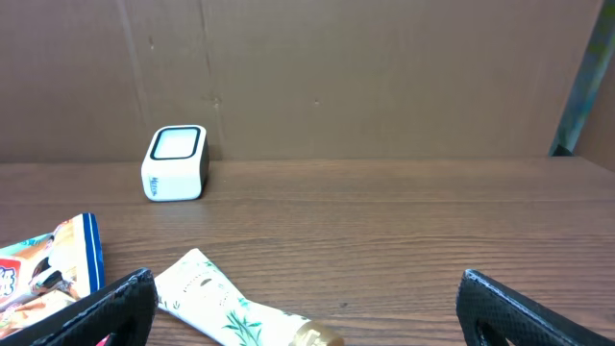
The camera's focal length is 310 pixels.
how far forward along the tool axis is the Pantene tube near (x=199, y=297) relative to the finger tips
=> 5.5 inches
how far forward along the tool axis is the small white box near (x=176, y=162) relative to the finger tips
=> 14.7 inches
how to center the jaws on the Pantene tube near (x=199, y=297)? left or right, up or down, how much
=> 3.9 inches to the left, then 6.1 inches down
